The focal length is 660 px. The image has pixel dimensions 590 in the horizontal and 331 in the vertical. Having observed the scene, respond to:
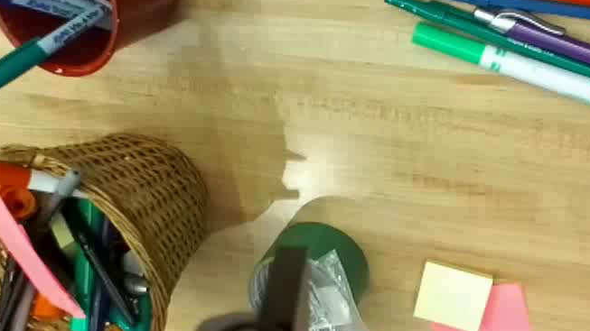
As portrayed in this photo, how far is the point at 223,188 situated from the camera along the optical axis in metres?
0.528

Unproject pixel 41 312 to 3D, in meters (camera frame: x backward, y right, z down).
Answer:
(-0.505, -0.184, 0.109)

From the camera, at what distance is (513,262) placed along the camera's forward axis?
1.521 ft

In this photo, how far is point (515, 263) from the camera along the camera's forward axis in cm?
46.4

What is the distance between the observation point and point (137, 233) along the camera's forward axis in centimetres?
42.3

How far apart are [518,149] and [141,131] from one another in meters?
0.286

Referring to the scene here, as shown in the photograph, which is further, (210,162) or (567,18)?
(210,162)

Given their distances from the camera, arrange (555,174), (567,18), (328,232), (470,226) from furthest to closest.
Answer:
(328,232), (470,226), (555,174), (567,18)

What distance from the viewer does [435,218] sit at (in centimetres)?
47.1

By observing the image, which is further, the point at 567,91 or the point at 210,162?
the point at 210,162

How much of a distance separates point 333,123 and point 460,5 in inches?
4.73

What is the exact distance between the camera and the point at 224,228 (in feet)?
1.787

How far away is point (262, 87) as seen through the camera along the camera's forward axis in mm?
479

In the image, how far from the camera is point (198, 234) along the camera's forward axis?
1.715 ft

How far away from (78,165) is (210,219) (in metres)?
0.134

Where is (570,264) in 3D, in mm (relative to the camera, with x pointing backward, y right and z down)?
(-449, 195, 70)

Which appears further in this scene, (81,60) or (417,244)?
(417,244)

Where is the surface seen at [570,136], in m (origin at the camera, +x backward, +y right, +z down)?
(-0.414, 0.178, -0.019)

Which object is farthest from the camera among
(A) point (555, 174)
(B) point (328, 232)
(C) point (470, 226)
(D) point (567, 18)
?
(B) point (328, 232)

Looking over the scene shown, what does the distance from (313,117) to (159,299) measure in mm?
162

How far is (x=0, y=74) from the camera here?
1.346 feet

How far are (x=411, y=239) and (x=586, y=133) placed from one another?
0.147 meters

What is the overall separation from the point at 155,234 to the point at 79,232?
0.159 ft
